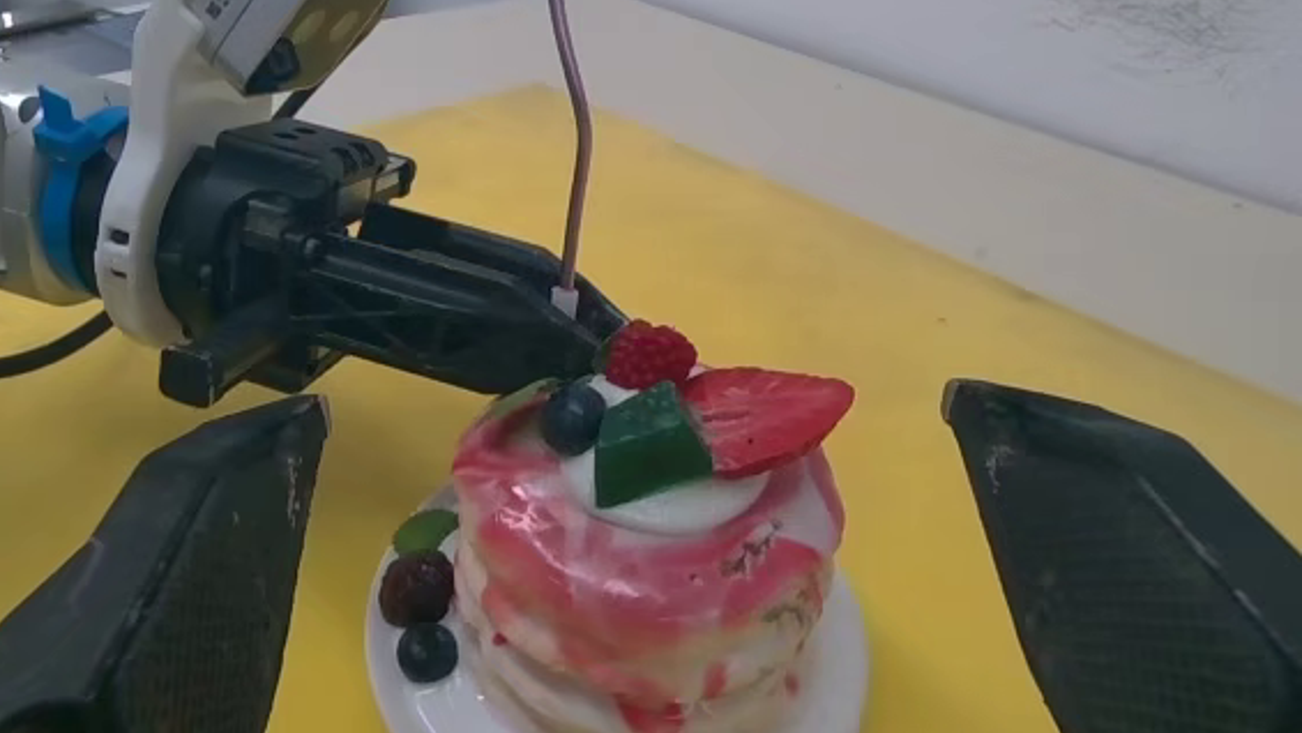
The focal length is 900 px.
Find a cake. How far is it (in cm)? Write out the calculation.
Pixel: (648, 505)
Endpoints: (458, 511), (819, 615)
Size in pixels = sqrt((819 - 458)^2 + (615 - 511)^2) = 376 px
Physical size: about 7.9 cm
Distance = focal length * physical size / size in pixels = 900 * 7.9 / 376 = 18.9 cm
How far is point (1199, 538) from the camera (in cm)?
6.5
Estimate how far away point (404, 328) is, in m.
0.206
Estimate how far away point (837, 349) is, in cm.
36.0
